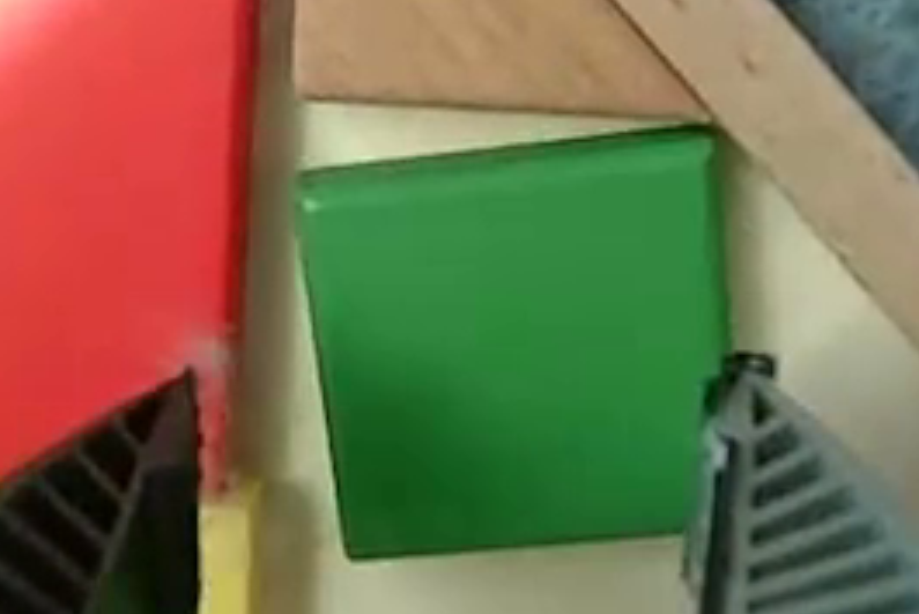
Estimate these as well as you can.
To pick up the green square, how wide is it across? Spell it out.
thirty-four millimetres
